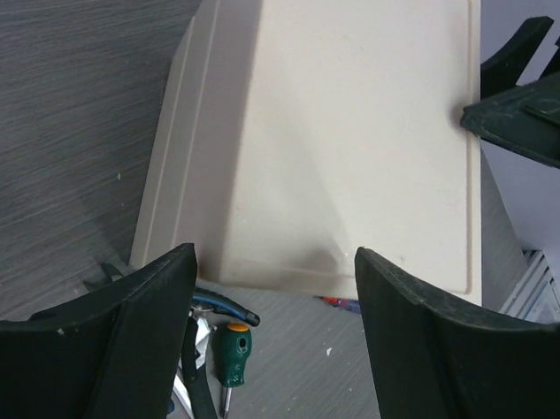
Taking depth into account, the spot at x=500, y=193 and the spot at x=124, y=13 are 782 millimetres apart.
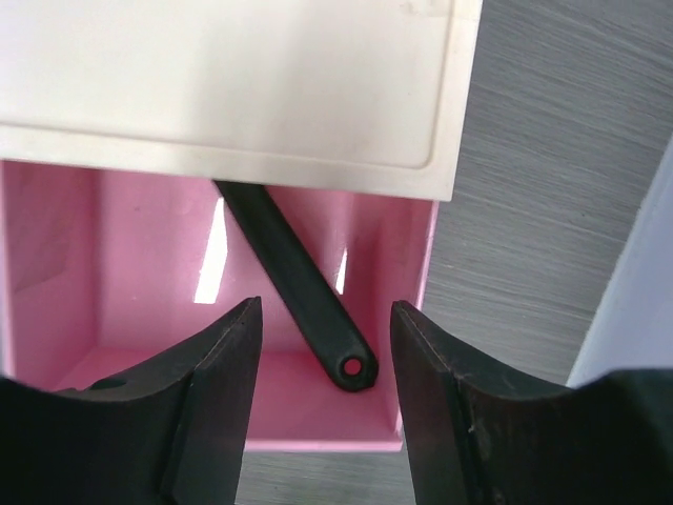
Taking depth into account, the spot at x=647, y=264 and the spot at x=92, y=422 are 554 millimetres apart.
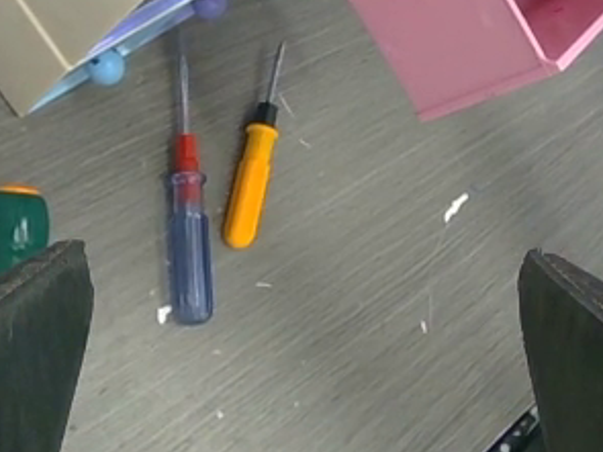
Taking depth into account, the spot at x=601, y=54 and the spot at x=516, y=15 are 484 millimetres apart.
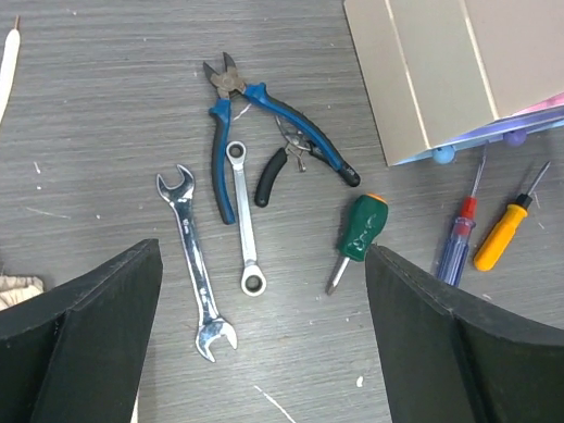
Taking depth into account, the spot at x=437, y=380 and the spot at x=91, y=355 are 73 millimetres apart.
